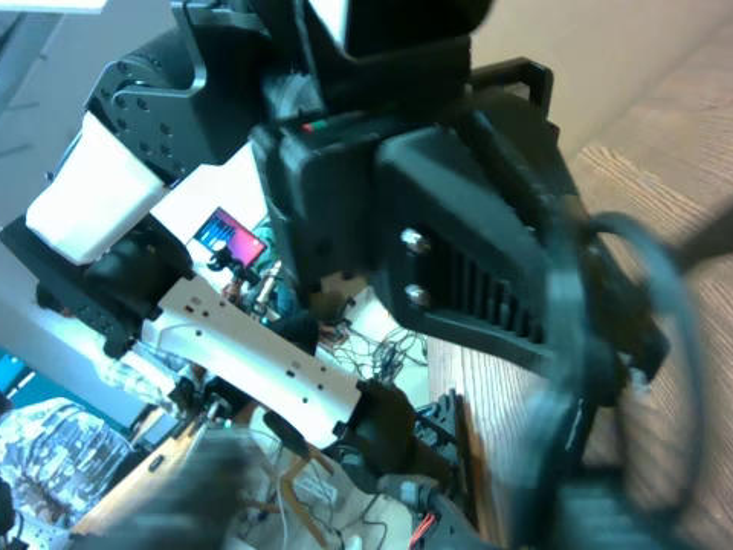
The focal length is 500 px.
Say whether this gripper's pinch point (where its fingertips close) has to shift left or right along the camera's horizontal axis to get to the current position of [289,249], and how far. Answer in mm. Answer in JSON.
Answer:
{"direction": "left", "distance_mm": 29}

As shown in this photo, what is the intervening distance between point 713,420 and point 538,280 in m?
0.355

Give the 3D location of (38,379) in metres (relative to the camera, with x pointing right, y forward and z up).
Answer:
(-2.887, 4.580, -0.926)

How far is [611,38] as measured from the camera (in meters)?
0.814

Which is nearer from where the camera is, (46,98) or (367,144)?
(367,144)

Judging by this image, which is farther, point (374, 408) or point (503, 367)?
point (503, 367)

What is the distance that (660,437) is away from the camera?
387 mm

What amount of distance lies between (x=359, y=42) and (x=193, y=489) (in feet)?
0.338

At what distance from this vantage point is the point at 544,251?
4.56 inches

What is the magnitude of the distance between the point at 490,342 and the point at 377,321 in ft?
11.839

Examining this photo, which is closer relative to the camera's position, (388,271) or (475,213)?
(475,213)

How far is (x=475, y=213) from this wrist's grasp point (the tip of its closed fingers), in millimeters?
58

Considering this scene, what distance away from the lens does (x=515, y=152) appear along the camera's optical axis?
130mm

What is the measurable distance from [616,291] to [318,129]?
0.284 feet

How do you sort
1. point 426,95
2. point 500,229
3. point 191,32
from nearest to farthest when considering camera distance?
point 500,229 < point 426,95 < point 191,32

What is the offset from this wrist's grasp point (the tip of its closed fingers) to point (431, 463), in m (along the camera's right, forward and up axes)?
(0.059, 0.397, -0.154)

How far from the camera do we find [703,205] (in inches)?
20.96

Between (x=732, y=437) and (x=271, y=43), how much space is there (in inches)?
15.74

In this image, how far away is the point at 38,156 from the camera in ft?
12.946

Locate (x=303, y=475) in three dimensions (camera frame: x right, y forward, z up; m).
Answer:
(-0.308, 2.480, -0.993)

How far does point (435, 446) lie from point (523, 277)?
1.556 ft

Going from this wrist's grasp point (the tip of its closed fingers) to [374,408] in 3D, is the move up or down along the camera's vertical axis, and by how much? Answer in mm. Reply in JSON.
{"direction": "down", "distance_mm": 90}

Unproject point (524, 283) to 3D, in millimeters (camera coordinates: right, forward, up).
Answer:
(37, 115, -2)

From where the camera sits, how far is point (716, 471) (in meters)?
0.335

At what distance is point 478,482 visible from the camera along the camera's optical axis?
1.690ft

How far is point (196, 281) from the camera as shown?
455mm

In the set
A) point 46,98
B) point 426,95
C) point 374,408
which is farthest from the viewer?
point 46,98
